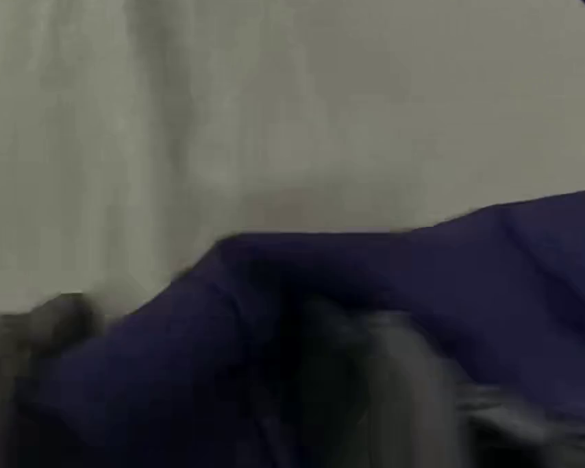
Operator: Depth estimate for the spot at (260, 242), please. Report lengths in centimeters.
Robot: 9.8 centimeters
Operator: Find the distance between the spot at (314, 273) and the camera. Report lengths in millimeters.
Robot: 98 millimeters
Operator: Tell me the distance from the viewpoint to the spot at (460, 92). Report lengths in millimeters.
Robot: 141 millimeters
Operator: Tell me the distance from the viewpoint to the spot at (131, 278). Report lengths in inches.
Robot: 3.9 inches
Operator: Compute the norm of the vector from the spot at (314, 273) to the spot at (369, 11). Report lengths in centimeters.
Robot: 11.4 centimeters
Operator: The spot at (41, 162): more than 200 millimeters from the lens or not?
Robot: no
